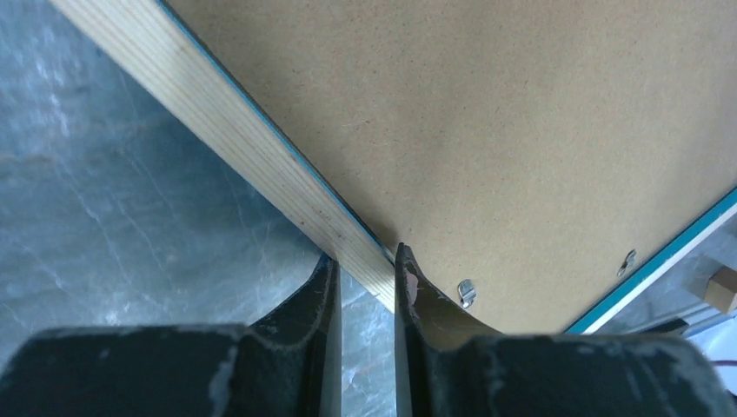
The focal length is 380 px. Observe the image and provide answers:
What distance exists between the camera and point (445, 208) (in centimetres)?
15.5

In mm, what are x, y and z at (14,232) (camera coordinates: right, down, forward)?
(-98, 6, 101)

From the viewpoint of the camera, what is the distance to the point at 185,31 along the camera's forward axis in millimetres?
84

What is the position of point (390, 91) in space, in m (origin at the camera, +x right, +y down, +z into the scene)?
(0.005, -0.037, 0.117)

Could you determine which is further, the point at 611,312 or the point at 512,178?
the point at 611,312

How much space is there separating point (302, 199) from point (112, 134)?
0.054 m

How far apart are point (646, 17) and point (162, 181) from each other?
7.33 inches

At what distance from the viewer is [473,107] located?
0.438 feet

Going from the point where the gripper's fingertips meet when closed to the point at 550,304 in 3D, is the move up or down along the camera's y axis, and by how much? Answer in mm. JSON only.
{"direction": "down", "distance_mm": 44}

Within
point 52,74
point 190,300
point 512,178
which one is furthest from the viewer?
point 512,178

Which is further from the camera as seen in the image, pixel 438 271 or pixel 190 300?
pixel 438 271

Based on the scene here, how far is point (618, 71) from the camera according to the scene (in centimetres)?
15.6

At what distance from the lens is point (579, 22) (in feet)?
0.437

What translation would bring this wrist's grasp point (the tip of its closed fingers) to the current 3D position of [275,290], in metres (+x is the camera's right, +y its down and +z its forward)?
(-0.038, 0.014, 0.001)

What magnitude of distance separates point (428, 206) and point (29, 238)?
0.127 m

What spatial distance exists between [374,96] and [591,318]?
0.260 m

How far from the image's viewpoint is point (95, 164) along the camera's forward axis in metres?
0.101

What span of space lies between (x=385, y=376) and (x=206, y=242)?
0.139 metres

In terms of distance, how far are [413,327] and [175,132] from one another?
0.084m

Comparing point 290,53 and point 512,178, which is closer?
point 290,53

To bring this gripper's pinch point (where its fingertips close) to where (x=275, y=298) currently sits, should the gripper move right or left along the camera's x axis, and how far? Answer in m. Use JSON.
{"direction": "left", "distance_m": 0.038}

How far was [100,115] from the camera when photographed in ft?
0.316

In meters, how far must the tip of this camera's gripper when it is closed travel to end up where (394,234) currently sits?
0.013

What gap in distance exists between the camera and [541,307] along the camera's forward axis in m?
0.244

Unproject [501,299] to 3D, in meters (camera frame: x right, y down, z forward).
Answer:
(0.073, 0.052, 0.215)

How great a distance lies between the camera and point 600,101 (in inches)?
6.31

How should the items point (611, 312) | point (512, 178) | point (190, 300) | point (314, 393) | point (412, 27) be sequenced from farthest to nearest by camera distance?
point (611, 312) → point (512, 178) → point (190, 300) → point (412, 27) → point (314, 393)
